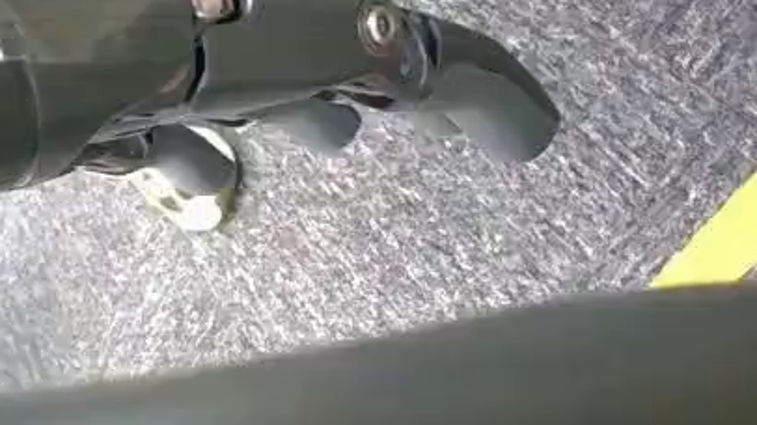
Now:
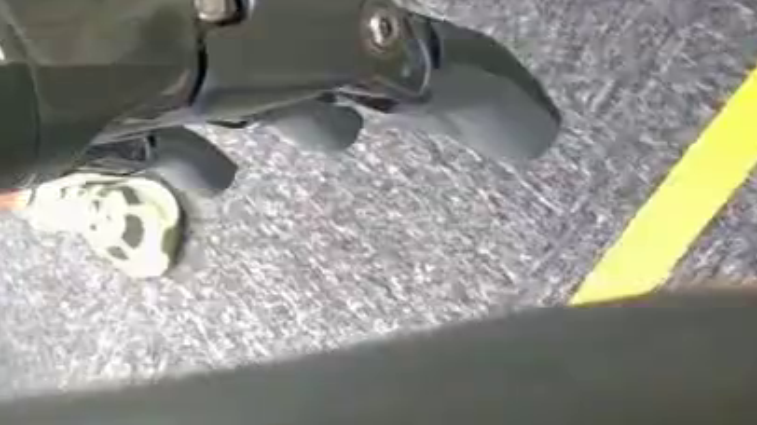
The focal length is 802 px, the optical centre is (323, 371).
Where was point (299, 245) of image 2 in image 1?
[359, 205]
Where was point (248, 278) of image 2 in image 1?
[304, 238]
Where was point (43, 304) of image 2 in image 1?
[90, 252]
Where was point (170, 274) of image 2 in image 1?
[222, 229]
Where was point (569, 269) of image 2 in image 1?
[652, 247]
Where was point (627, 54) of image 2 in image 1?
[738, 15]
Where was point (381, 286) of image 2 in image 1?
[445, 253]
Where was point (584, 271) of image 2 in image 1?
[669, 251]
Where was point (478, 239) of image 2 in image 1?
[553, 210]
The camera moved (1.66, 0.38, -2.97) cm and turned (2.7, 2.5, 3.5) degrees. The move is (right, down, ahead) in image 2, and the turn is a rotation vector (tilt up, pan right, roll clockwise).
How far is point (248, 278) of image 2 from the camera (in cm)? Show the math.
Match in image 1: (304, 238)
Lens distortion: small
Corrected for the turn = (304, 238) rotated by (-2.7, -2.5, -3.5) degrees = (262, 279)
Disparity in x = 262 - 248 = 14 px
Pixels from centre = 262 - 323 = -61 px
Depth = (focal length * move right - pixels from centre * move ahead) / disparity = (802 * 1.66 - (-61) * (-2.97)) / 14 = (1331.32 - 181.17) / 14 = 1150.15 / 14 = 82.2 cm
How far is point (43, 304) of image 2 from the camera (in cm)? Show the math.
Match in image 1: (90, 252)
Lens distortion: small
Corrected for the turn = (90, 252) rotated by (-2.7, -2.5, -3.5) degrees = (47, 305)
Disparity in x = 47 - 43 = 4 px, too small to triangulate
Estimated depth ~ 107.8 cm
